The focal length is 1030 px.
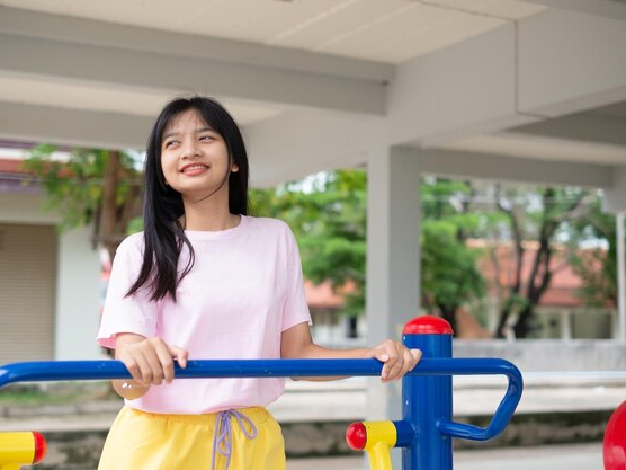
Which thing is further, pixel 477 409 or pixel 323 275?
pixel 323 275

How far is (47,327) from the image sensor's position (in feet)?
45.8

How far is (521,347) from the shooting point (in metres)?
18.5

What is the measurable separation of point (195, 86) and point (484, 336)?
76.1 feet

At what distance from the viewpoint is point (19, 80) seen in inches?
258

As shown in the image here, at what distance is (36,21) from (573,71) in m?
2.67

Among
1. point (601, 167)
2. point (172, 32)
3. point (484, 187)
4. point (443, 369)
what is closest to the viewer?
point (443, 369)

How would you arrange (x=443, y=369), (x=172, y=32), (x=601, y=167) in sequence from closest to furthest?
1. (x=443, y=369)
2. (x=172, y=32)
3. (x=601, y=167)

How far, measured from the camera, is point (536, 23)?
16.9ft

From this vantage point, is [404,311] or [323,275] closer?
[404,311]

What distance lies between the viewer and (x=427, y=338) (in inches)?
81.1

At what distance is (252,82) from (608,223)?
18.3 meters

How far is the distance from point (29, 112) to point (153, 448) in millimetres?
5903

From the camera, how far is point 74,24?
530cm

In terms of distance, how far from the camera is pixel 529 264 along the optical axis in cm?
2915

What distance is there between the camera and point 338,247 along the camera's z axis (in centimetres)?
1809

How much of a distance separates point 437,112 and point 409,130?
353 millimetres

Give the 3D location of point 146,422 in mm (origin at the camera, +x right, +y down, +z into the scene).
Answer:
(-288, 324, 1786)

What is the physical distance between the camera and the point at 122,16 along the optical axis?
5.31 metres

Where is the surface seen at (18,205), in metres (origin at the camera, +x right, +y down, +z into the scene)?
(-3.89, -0.39, 13.60)

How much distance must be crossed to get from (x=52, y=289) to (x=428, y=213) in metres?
9.18

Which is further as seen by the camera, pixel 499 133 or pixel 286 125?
pixel 286 125

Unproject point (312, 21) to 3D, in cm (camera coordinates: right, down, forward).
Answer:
(0, -112, 539)
